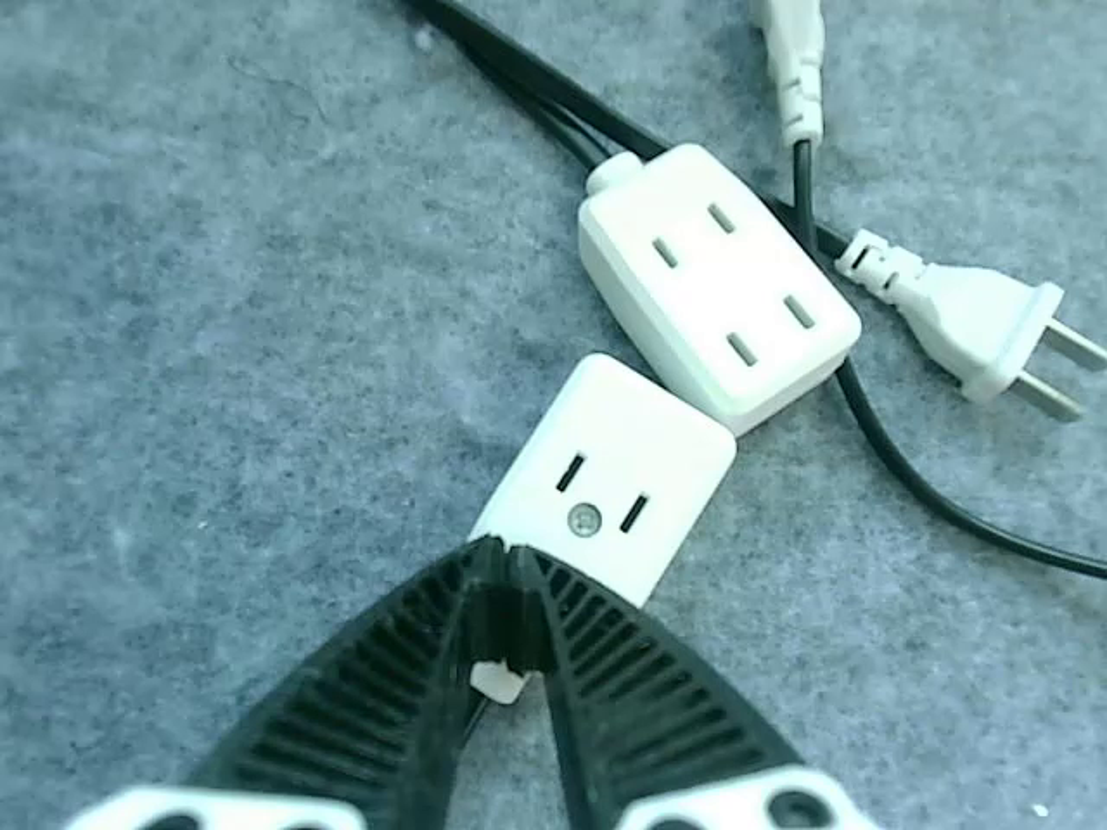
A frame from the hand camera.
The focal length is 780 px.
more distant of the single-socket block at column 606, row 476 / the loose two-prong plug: the loose two-prong plug
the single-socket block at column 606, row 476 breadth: 0.027 m
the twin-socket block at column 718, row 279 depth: 0.128 m
